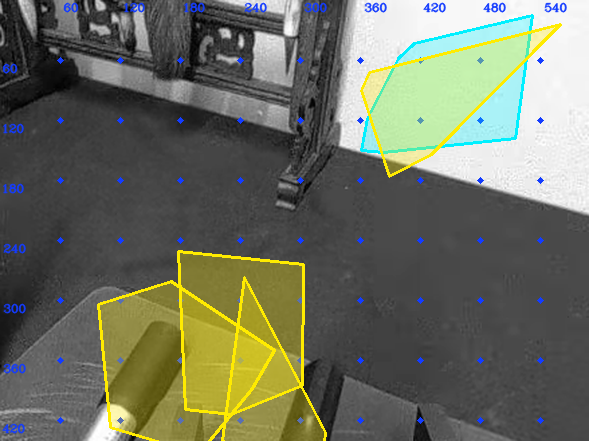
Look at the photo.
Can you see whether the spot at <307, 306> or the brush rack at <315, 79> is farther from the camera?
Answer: The brush rack at <315, 79> sits farther back.
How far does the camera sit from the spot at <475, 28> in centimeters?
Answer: Maybe 34.7 cm.
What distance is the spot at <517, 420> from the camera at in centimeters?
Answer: Somewhere near 23.4 cm.
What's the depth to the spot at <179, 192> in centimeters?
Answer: Its depth is about 35.5 cm.
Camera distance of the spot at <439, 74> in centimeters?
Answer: Estimated at 37.0 cm.
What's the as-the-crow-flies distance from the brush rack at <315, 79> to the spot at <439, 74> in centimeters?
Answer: 9.9 cm or so.
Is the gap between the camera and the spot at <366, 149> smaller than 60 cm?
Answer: Yes
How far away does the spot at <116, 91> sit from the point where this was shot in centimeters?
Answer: Roughly 47.1 cm.
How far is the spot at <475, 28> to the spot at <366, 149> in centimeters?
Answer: Best guess: 11.6 cm.
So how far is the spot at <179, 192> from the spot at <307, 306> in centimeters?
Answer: It comes to 13.0 cm.
